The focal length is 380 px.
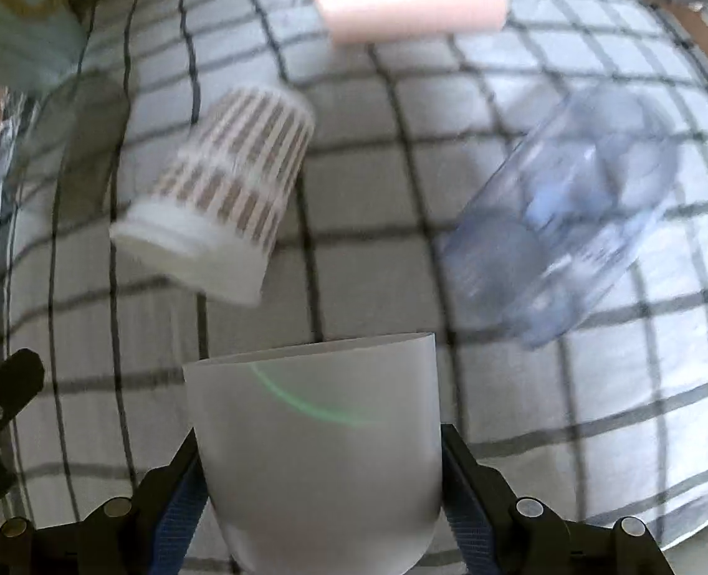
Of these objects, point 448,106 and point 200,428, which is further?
point 448,106

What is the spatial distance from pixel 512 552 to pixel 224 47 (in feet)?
1.042

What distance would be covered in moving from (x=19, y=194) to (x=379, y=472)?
1.155 feet

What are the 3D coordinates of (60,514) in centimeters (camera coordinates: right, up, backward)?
(-19.9, -15.0, -16.8)

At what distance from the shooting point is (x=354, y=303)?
7.13 inches

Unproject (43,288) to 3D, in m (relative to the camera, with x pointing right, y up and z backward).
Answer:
(-0.216, 0.007, -0.205)

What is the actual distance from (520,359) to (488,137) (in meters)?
0.120

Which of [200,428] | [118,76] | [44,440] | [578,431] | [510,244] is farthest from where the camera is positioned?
[118,76]

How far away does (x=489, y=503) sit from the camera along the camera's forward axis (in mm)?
73

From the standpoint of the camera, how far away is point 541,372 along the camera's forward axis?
0.164 meters

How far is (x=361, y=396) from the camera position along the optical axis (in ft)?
0.246

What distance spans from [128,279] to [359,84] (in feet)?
0.589

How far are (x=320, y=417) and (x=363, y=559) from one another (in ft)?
0.126

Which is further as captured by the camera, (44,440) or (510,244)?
(44,440)

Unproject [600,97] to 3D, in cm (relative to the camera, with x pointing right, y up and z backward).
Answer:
(16.7, 13.2, -19.6)

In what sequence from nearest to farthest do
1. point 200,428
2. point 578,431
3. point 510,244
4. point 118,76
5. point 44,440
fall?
point 200,428 → point 510,244 → point 578,431 → point 44,440 → point 118,76

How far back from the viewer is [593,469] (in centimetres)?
15.0

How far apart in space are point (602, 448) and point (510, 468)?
0.053m

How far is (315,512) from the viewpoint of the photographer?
0.236 ft

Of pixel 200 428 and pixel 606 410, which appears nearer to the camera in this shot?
pixel 200 428

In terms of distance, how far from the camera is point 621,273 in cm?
12.4

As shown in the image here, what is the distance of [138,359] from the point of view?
0.187 meters

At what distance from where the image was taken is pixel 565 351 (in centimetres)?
16.5
